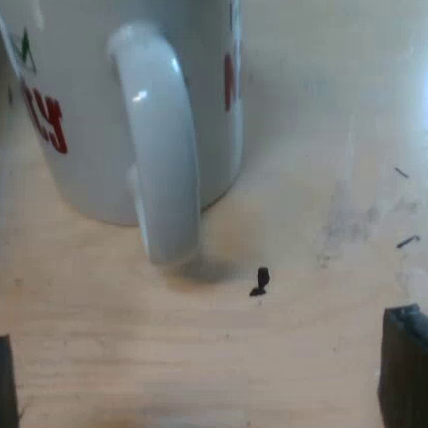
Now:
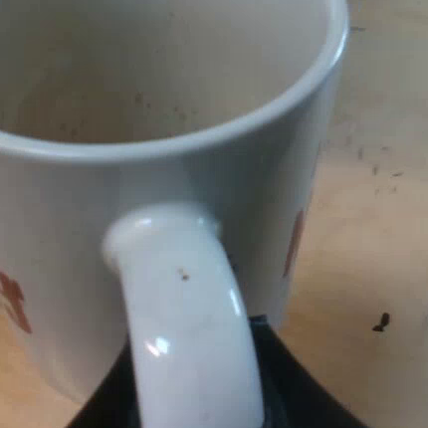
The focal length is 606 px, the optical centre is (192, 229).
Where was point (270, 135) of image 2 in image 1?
moved
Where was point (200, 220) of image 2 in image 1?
moved
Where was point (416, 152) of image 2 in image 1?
hidden
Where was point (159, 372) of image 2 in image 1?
moved
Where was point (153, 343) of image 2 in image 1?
moved
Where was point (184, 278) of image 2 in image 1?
moved
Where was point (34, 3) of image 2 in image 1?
out of view
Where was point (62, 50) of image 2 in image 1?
out of view
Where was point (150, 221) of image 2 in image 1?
moved
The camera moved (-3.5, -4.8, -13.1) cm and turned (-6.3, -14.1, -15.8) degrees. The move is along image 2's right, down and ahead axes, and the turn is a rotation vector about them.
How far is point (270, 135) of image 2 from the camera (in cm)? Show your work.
Same point in image 1: it moved, so can't triangulate
Estimated depth ≈ 9.8 cm
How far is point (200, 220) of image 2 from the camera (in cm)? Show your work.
Same point in image 1: it moved, so can't triangulate
Estimated depth ≈ 9.8 cm
